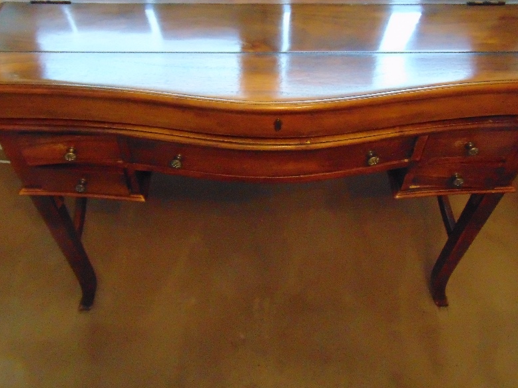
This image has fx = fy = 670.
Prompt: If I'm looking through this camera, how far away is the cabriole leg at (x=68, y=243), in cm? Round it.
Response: 143 cm

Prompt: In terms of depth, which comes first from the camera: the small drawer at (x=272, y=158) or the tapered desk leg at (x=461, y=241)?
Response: the small drawer

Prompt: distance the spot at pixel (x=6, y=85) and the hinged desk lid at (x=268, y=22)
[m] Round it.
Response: 0.46 m

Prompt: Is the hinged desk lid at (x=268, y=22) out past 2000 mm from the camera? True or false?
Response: false

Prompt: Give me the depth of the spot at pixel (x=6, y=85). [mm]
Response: 1074 mm

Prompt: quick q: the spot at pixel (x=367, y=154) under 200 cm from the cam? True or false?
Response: true

